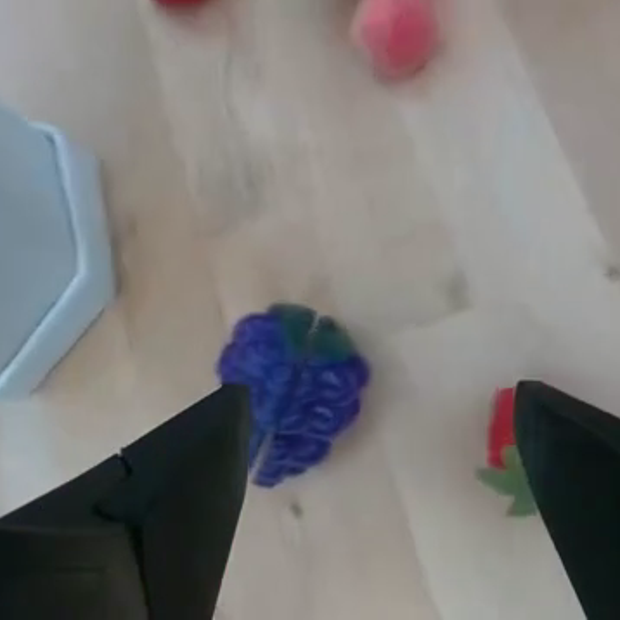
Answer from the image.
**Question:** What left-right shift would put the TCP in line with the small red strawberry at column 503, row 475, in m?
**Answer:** right: 0.038

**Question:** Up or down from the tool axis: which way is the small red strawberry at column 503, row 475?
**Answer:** down

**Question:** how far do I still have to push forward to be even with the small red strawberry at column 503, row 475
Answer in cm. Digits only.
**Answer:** 4.1

